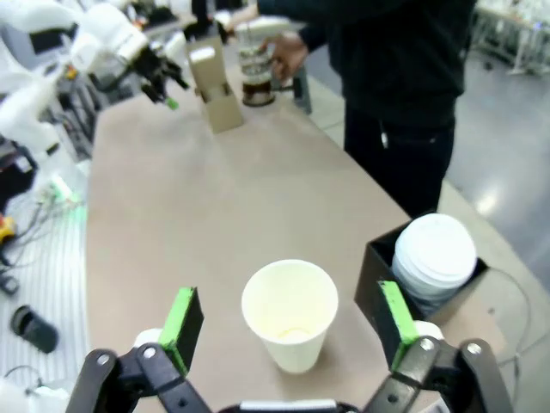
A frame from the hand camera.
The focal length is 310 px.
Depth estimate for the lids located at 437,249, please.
~30.0 centimeters.
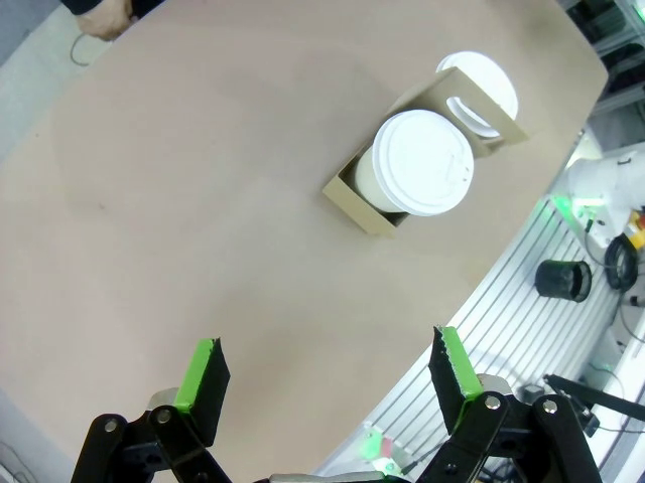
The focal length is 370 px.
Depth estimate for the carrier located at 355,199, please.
~40.9 centimeters.
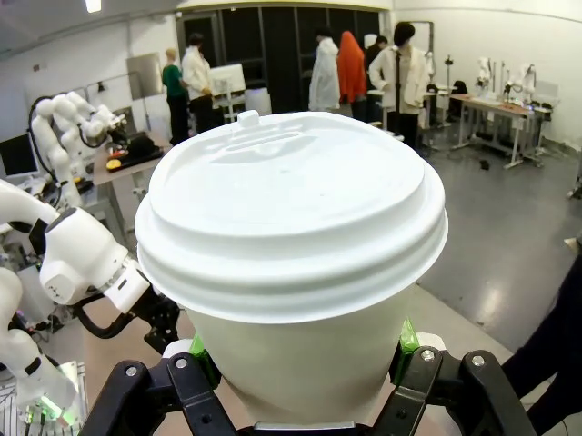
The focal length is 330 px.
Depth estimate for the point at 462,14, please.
~491.9 centimeters.
